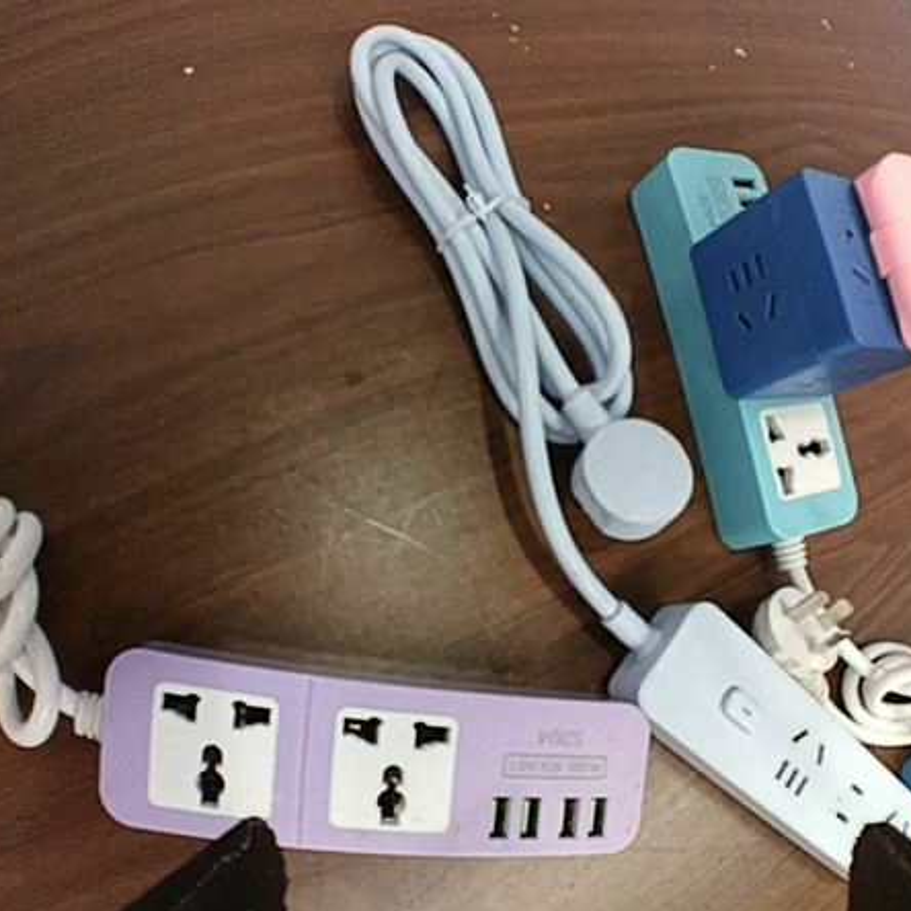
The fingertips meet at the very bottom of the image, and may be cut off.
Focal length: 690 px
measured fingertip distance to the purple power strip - 9.7 cm.
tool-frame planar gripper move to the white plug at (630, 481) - Right 1.9 cm, up 0.9 cm.
